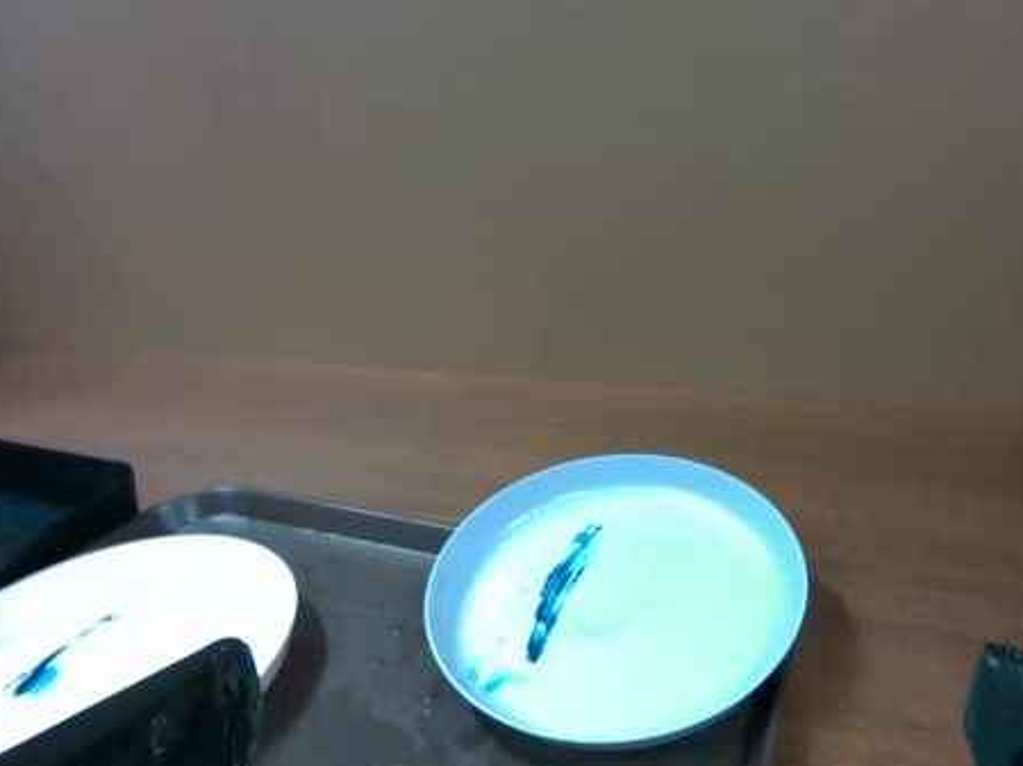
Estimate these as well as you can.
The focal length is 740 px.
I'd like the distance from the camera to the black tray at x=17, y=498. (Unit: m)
In camera coordinates, the black tray at x=17, y=498 has a depth of 0.510 m.
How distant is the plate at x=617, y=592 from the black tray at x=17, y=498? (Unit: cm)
The segment joining the black tray at x=17, y=498 and the plate at x=617, y=592 has a length of 44.2 cm.
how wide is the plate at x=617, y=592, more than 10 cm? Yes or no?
Yes
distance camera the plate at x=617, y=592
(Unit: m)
The camera is separated from the plate at x=617, y=592 by 0.375 m.
